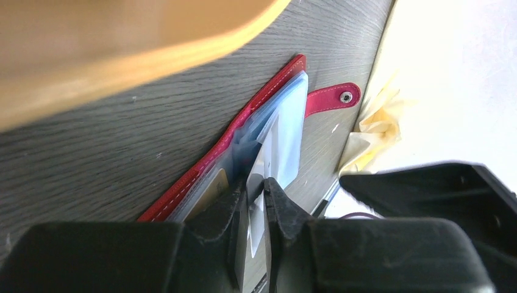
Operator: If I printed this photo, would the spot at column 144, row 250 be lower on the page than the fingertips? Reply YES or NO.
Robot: YES
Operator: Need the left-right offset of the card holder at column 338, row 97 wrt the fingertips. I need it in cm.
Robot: right by 6.4 cm
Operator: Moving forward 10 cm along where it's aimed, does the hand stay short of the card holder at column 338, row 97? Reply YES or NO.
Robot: NO
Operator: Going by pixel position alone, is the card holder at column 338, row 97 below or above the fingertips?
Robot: above
